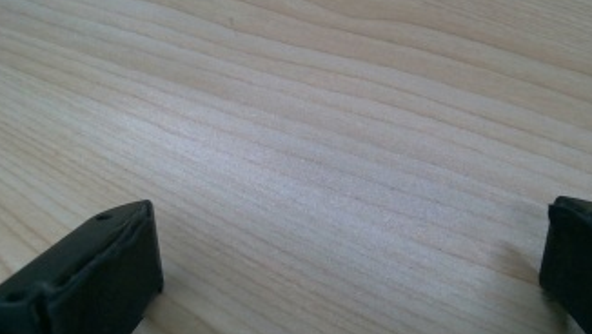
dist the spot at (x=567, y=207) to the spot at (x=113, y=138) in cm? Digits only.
11.8
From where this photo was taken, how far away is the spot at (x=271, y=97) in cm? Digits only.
12.5
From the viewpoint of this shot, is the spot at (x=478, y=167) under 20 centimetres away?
Yes
